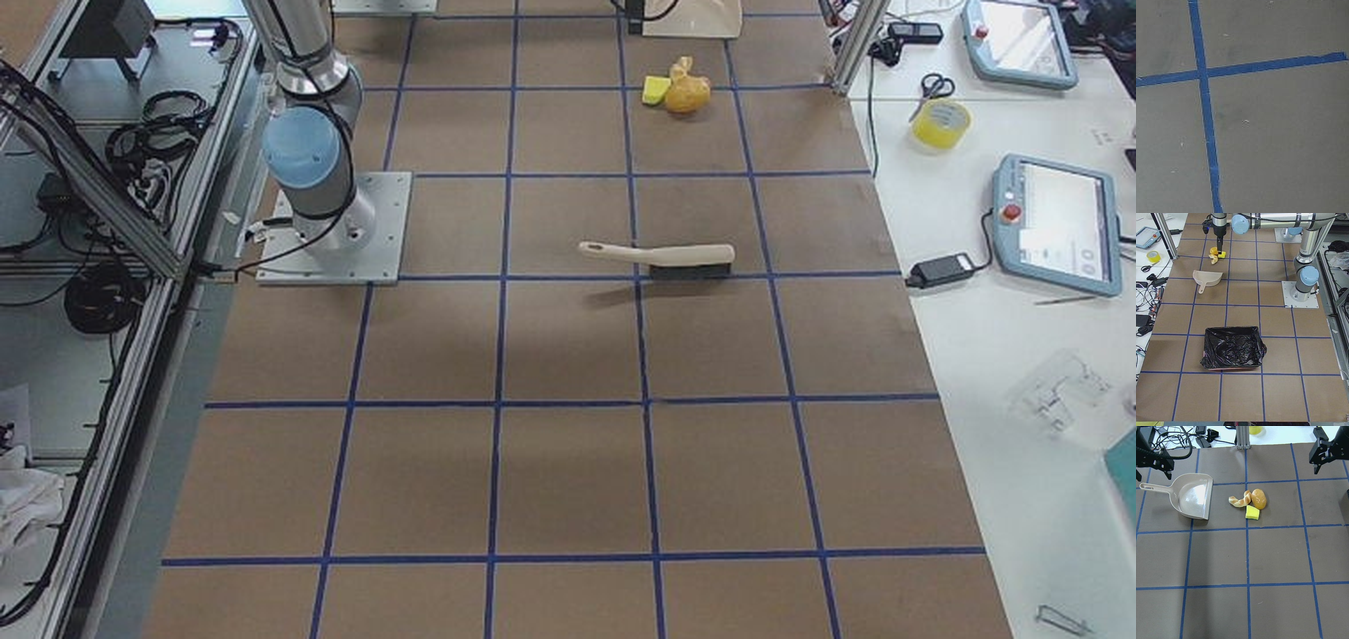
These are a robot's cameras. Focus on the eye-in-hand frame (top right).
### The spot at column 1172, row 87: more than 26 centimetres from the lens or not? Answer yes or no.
Yes

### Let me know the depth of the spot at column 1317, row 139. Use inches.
20.3

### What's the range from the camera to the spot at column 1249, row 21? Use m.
0.485

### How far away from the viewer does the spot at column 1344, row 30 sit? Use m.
0.499

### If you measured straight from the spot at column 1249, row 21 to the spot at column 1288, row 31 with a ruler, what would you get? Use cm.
4.2

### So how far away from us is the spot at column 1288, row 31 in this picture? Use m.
0.492

